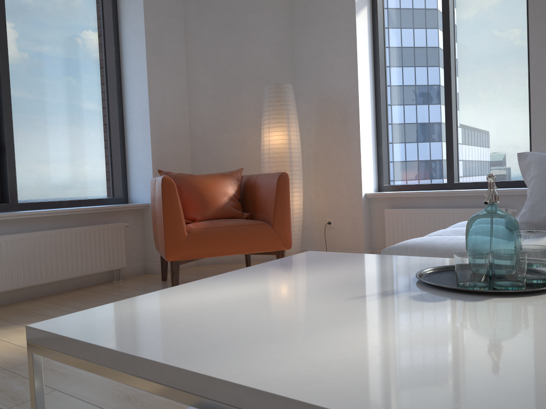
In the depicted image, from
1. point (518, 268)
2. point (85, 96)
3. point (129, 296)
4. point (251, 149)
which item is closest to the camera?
point (518, 268)

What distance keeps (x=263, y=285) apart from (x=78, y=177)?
314 centimetres

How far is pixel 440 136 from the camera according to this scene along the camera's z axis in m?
4.13

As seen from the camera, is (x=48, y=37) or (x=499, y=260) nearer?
(x=499, y=260)

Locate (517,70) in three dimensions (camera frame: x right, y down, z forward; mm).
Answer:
(1940, -1064, 3751)

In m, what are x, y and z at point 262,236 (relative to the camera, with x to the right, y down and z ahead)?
(-0.07, 0.22, 3.17)

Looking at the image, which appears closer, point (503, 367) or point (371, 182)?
point (503, 367)

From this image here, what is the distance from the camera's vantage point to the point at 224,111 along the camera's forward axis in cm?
434

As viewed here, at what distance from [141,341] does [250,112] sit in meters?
3.72

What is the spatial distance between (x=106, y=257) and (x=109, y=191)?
2.45 ft

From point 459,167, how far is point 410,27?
133 centimetres

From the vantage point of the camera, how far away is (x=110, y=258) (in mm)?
3657

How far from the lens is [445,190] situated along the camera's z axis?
3743mm

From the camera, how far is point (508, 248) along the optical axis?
1.17 meters

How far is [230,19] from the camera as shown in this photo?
14.2ft

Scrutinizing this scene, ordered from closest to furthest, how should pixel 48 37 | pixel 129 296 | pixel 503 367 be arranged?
pixel 503 367
pixel 129 296
pixel 48 37

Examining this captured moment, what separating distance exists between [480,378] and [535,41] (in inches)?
132

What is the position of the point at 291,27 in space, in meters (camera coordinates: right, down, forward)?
(0.17, -1.65, 4.41)

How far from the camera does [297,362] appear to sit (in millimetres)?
688

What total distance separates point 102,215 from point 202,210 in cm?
95

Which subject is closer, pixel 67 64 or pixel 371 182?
pixel 67 64

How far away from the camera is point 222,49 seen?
14.1ft

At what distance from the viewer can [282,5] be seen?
4386mm
